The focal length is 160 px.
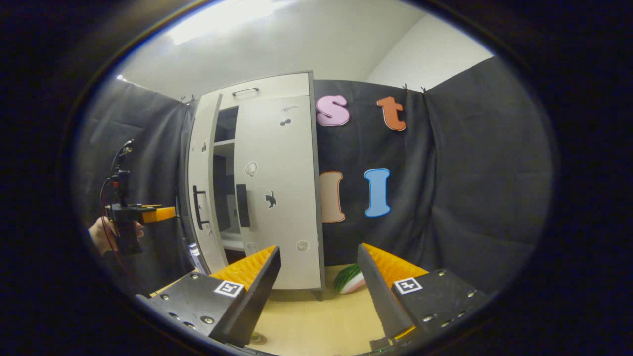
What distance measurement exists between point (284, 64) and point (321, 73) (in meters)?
0.600

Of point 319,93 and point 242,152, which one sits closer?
point 242,152

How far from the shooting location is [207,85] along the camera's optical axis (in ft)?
4.902

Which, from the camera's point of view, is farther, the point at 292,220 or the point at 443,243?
the point at 443,243

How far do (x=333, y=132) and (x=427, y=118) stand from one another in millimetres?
707

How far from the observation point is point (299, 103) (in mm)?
490

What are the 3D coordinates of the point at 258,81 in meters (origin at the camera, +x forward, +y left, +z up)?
(0.505, 0.246, 0.476)

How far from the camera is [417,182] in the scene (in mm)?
841

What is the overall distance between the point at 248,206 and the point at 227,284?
438 mm

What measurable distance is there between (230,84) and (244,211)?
626 mm

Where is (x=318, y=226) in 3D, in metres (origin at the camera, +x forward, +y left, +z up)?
(0.492, -0.005, -0.164)

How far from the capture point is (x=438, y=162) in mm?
809

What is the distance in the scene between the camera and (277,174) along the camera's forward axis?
0.481 meters

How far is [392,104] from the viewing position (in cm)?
84.8

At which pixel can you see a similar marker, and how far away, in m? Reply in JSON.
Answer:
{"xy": [408, 285], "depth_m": 0.062}

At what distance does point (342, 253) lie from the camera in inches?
35.14

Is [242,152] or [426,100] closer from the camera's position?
[242,152]

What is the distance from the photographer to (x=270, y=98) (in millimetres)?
499
